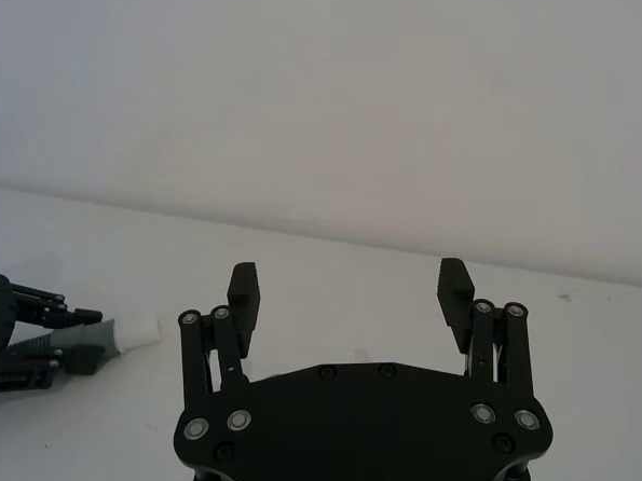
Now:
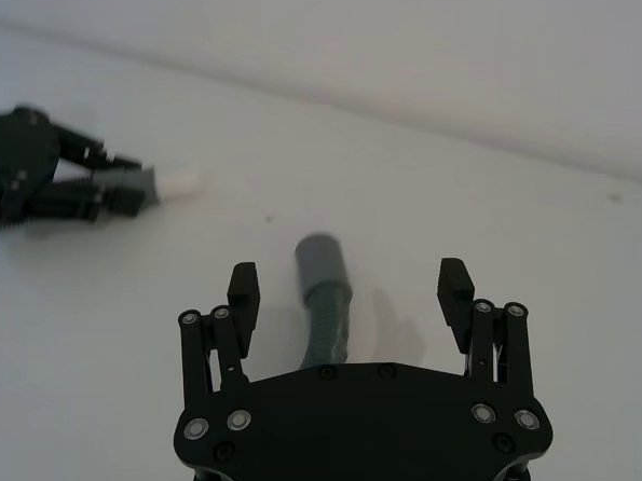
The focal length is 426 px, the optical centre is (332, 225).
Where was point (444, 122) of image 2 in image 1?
[395, 239]
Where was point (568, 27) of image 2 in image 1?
[486, 152]
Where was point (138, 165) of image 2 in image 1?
[98, 319]
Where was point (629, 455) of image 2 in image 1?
out of view
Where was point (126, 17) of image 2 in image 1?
[92, 171]
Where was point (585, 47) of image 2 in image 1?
[505, 167]
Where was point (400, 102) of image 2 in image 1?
[353, 225]
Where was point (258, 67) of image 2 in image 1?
[217, 205]
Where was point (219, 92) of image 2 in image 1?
[181, 231]
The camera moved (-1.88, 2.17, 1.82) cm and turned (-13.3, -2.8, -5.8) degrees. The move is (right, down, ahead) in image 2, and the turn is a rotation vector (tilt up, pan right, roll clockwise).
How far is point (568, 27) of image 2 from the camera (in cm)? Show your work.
Same point in image 1: (486, 152)
Lens distortion: small
With the camera's turn undone = (486, 152) rotated by (13.3, 2.8, 5.8) degrees = (534, 61)
Parallax in x = 534 - 568 = -34 px
Pixels from centre = 534 - 332 = 202 px
Depth = (focal length × move right - pixels from centre × move ahead) / parallax = (426 × (-1.88) - 202 × 1.82) / (-34) = (-800.88 - 367.64) / (-34) = -1168.52 / (-34) = 34.4 cm
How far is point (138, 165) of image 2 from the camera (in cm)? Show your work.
Same point in image 1: (98, 319)
Lens distortion: small
With the camera's turn undone = (98, 319) rotated by (13.3, 2.8, 5.8) degrees = (125, 196)
Parallax in y = 196 - 165 = 31 px
Pixels from centre = 196 - 225 = -29 px
Depth = (focal length × move down - pixels from centre × move ahead) / parallax = (426 × 2.17 - (-29) × 1.82) / 31 = (924.42 - (-52.78)) / 31 = 977.2 / 31 = 31.5 cm
